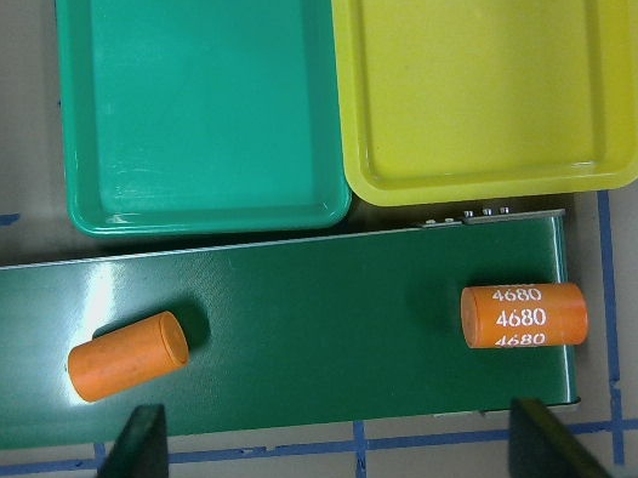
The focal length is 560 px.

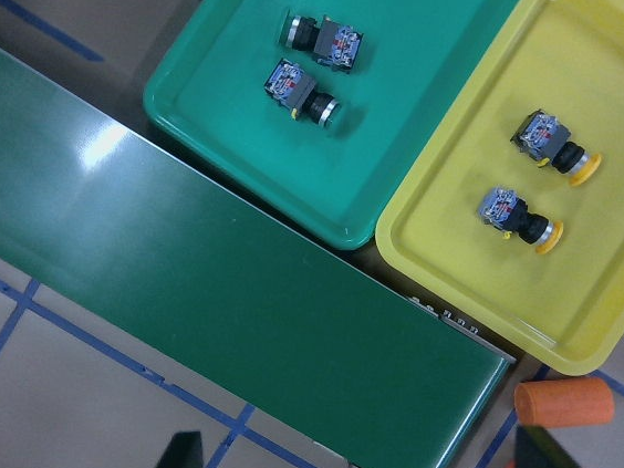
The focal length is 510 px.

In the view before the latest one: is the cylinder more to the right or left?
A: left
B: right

B

